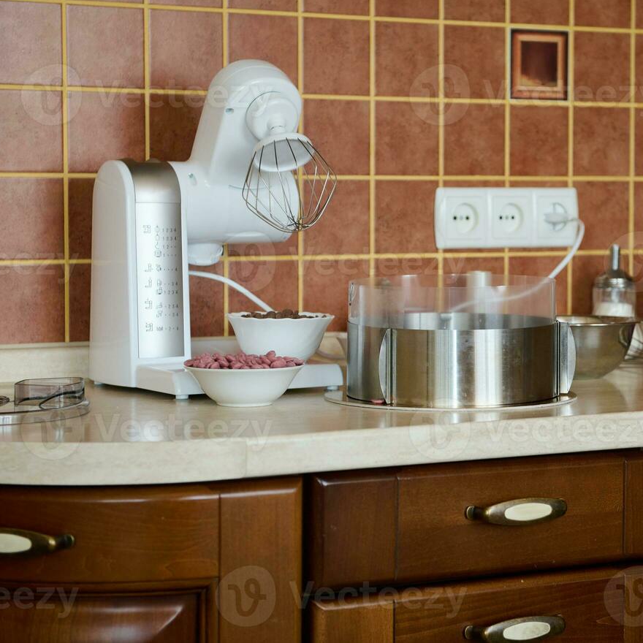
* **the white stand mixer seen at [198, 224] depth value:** 1.8 m
